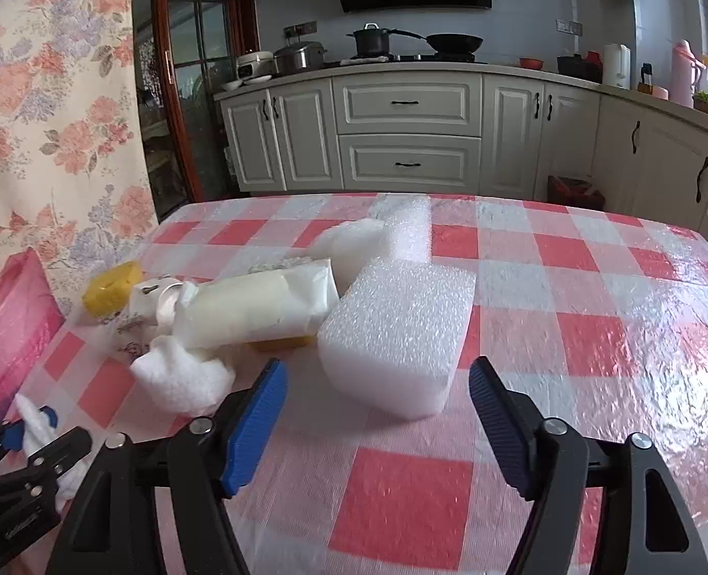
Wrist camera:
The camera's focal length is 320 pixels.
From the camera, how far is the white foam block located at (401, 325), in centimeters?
approximately 13.7 cm
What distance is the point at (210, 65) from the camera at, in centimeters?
approximately 163.1 cm
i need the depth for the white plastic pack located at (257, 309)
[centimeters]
approximately 15.9 cm
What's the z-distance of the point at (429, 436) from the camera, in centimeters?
approximately 14.3 cm
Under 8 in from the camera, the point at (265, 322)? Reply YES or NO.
YES
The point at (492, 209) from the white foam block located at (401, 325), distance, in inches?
approximately 9.5 in
